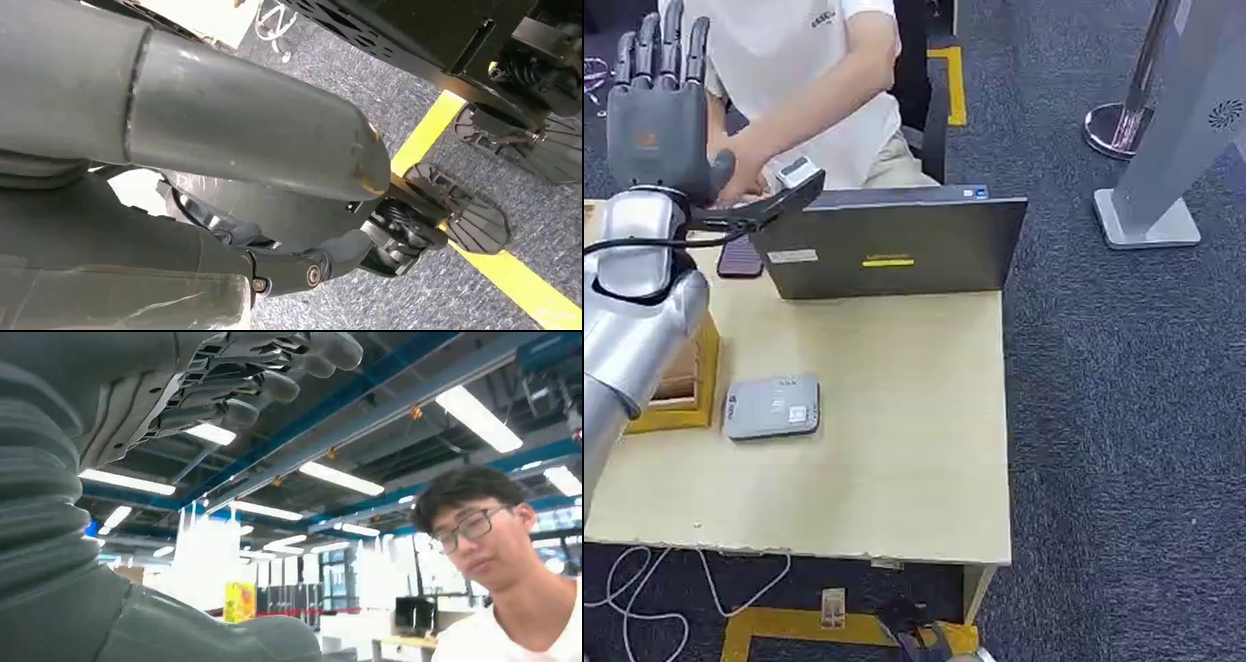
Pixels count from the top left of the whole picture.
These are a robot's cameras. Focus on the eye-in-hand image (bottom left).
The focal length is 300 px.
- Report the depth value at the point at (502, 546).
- About 44.9 centimeters from the camera.
